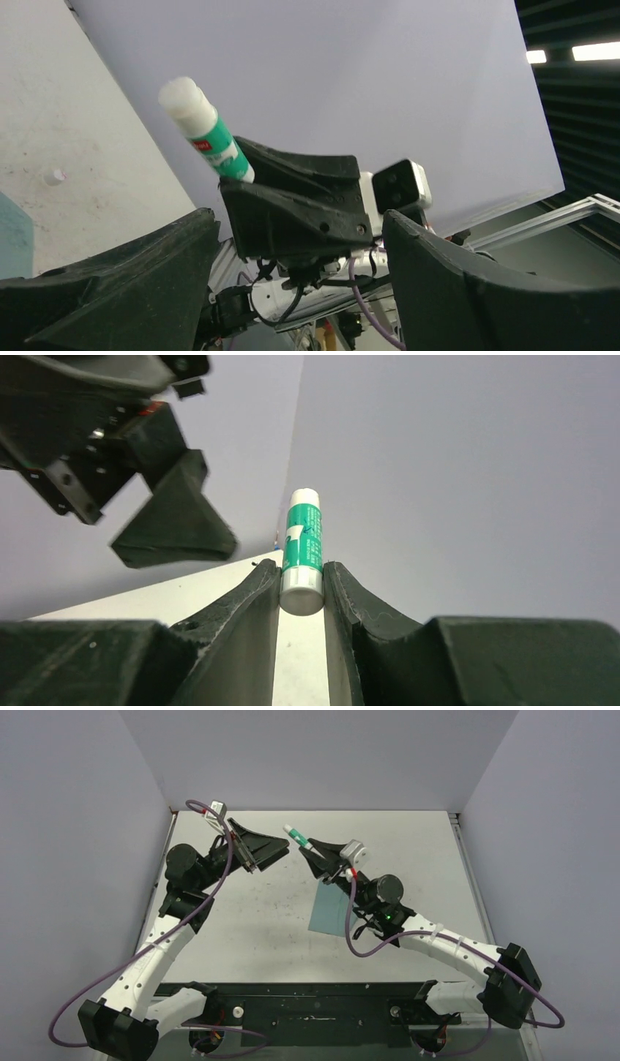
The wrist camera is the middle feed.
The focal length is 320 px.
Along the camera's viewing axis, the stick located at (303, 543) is fifteen centimetres out.
